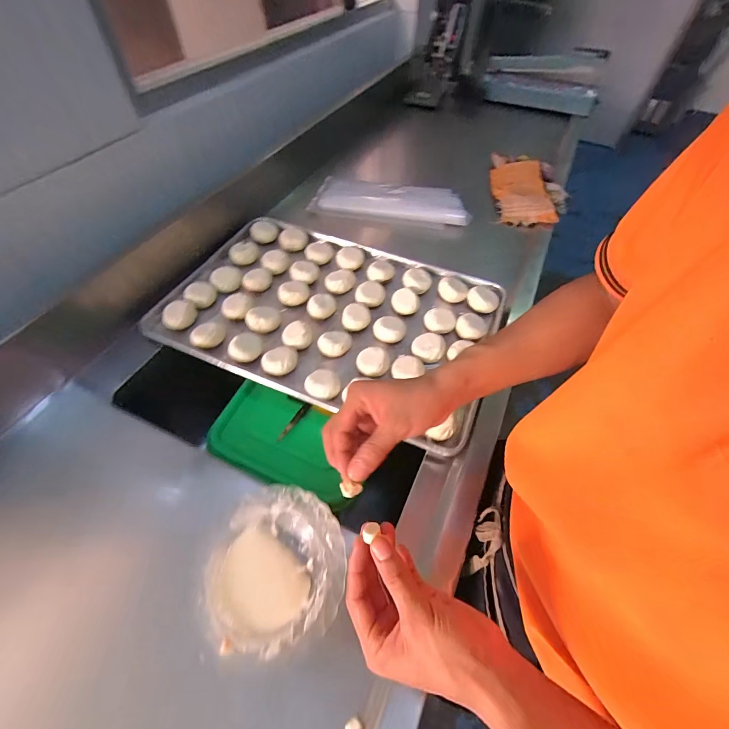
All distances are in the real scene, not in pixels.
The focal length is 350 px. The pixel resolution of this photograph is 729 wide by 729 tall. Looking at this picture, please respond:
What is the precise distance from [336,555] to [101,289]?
63.9cm

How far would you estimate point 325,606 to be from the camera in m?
0.389

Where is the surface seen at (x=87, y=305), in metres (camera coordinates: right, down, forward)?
(-0.522, -0.111, 0.662)

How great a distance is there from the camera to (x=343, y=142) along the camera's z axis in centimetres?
128.1

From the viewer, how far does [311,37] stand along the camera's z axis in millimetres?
1137

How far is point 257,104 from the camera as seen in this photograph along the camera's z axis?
101.7cm

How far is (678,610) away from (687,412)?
0.107m

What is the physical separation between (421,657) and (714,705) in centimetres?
15.4

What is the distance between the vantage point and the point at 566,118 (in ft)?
5.172

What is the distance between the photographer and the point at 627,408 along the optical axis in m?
0.236

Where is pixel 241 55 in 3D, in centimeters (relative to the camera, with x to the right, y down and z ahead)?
(-29.5, -73.7, 83.9)

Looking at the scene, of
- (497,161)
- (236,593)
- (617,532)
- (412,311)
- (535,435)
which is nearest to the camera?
(617,532)

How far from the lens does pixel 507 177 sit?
3.490ft

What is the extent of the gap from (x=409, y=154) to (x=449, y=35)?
0.561 metres

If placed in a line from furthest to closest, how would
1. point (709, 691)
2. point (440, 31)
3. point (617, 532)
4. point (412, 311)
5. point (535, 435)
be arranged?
point (440, 31) > point (412, 311) > point (535, 435) > point (617, 532) > point (709, 691)

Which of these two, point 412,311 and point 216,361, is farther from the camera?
point 412,311

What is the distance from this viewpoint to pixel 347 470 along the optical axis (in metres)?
0.304

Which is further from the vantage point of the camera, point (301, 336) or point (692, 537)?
point (301, 336)

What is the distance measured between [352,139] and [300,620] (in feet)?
4.705

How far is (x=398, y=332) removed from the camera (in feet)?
2.105

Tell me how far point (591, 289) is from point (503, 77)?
1.738m

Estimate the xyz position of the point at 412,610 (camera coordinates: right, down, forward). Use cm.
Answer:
(3.4, 17.6, 25.1)

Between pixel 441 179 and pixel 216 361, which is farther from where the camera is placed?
pixel 441 179
